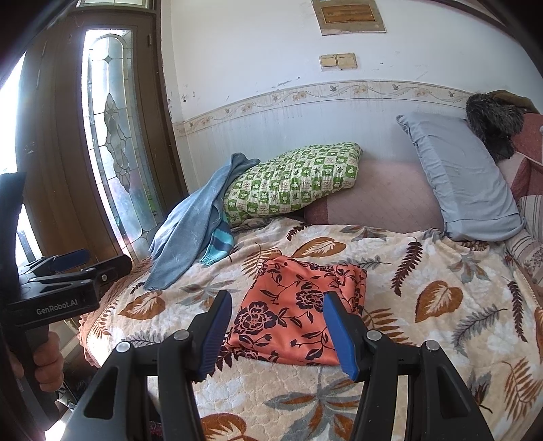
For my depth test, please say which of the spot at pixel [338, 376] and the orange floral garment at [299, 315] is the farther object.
The orange floral garment at [299, 315]
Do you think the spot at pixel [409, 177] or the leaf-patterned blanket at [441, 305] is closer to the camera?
The leaf-patterned blanket at [441, 305]
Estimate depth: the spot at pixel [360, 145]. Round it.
85 cm
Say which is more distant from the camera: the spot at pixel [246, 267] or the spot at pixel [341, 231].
The spot at pixel [341, 231]
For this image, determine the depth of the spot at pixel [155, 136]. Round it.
100 cm
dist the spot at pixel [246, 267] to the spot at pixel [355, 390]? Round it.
43 cm
